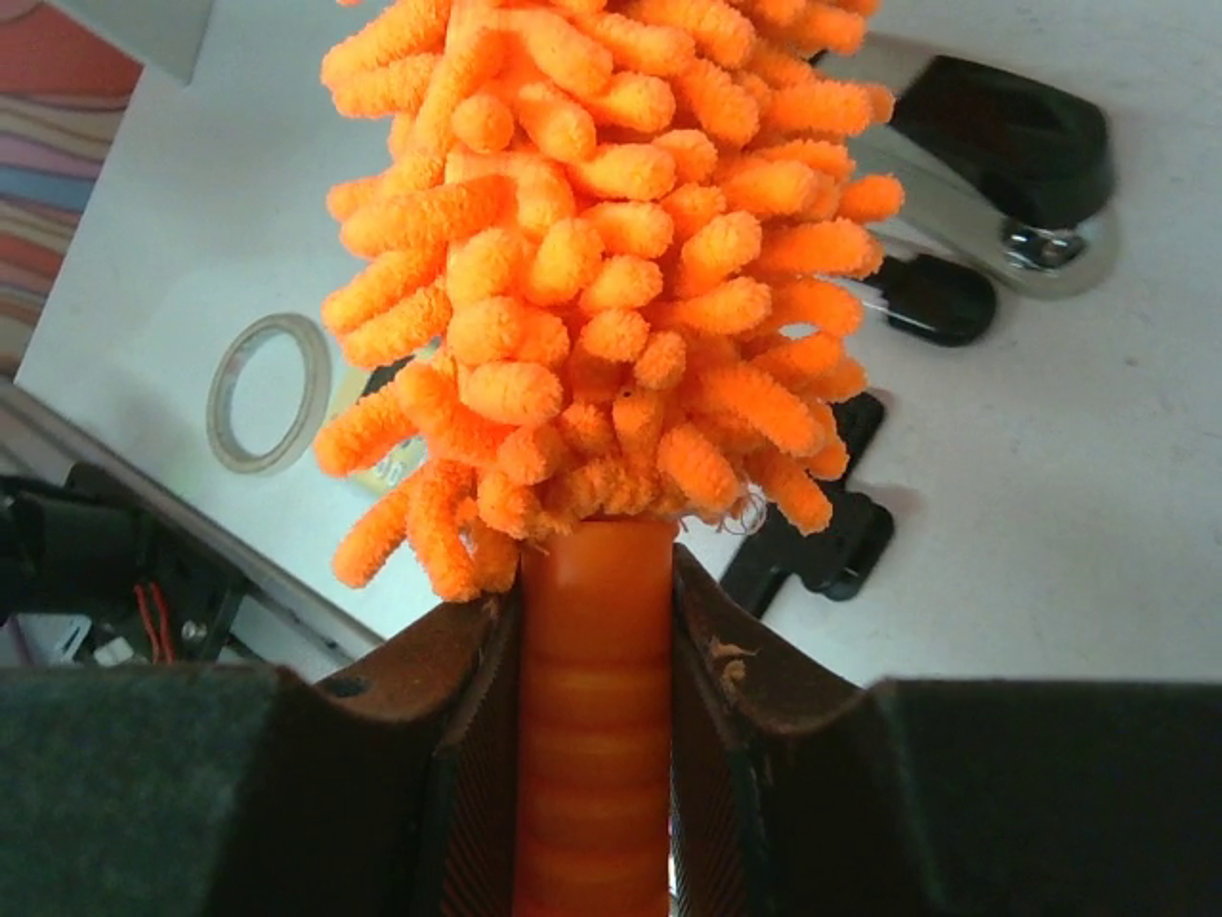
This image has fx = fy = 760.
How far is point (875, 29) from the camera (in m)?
0.299
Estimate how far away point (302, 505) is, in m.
0.399
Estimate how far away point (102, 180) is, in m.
0.586
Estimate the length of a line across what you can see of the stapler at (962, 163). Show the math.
True size ≈ 5.7 cm
Edge pixels: (931, 236), (1002, 71)
Size in the image = √((1002 − 931)² + (236 − 71)²) = 180 px
